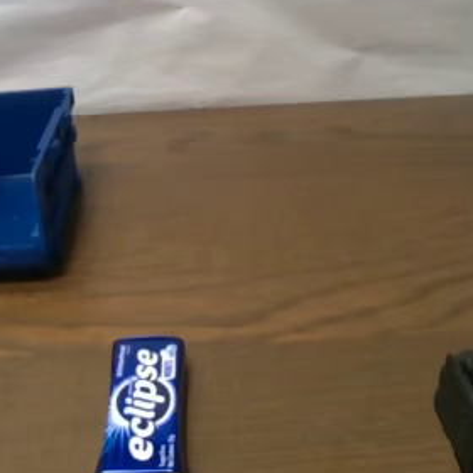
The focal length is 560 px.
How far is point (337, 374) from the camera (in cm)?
30.2
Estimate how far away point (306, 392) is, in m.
0.293
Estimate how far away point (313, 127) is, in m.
0.573
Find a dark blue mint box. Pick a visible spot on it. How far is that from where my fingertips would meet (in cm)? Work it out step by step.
Where the fingertips would meet: pixel (187, 351), depth ≈ 9.9 cm
Dark blue mint box: pixel (146, 404), depth ≈ 26.5 cm
Ahead = object depth − fingertip depth = 26.5 − 9.9 = 16.6 cm
Right of the fingertips ≈ -1.9 cm
Down from the fingertips ≈ 7.7 cm
Straight-line distance = √(ahead² + right² + down²) = √(16.6² + (-1.9)² + 7.7²) = 18.4 cm
